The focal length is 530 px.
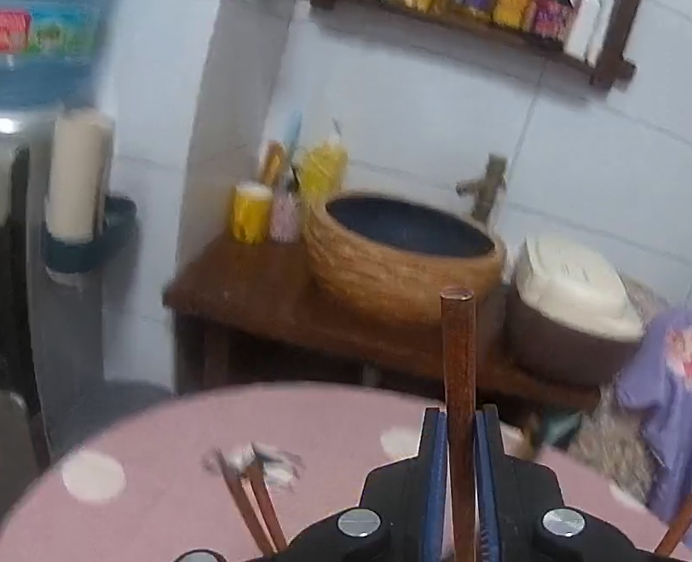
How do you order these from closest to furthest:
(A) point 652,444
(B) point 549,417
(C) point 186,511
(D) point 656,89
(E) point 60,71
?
(C) point 186,511, (E) point 60,71, (A) point 652,444, (B) point 549,417, (D) point 656,89

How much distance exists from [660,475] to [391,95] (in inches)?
38.86

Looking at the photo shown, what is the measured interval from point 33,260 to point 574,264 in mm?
897

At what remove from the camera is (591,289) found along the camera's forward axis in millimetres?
751

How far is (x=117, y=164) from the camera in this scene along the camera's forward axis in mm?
879

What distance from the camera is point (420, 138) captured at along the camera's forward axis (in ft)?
3.852

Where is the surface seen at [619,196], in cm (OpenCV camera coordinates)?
(66.3, -21.4, 114.3)

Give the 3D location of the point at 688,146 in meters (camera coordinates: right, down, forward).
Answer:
(0.829, -0.345, 1.060)

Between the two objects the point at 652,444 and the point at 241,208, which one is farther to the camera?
the point at 241,208

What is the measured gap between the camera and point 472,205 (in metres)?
1.203

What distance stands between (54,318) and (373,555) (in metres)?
0.902

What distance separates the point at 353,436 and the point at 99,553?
0.344 m

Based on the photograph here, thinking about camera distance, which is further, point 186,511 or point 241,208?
point 241,208

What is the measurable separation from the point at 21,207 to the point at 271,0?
2.057 feet

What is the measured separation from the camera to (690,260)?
3.834 ft

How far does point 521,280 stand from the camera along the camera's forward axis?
0.847m

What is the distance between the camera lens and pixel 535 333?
2.644ft

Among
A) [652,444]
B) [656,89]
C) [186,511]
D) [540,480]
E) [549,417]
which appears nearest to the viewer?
[540,480]

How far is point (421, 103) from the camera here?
1143 millimetres

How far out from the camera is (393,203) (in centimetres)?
113.2

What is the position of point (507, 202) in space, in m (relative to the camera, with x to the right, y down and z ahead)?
(0.382, -0.191, 1.198)

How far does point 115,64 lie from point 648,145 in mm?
1178

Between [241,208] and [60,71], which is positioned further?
[241,208]
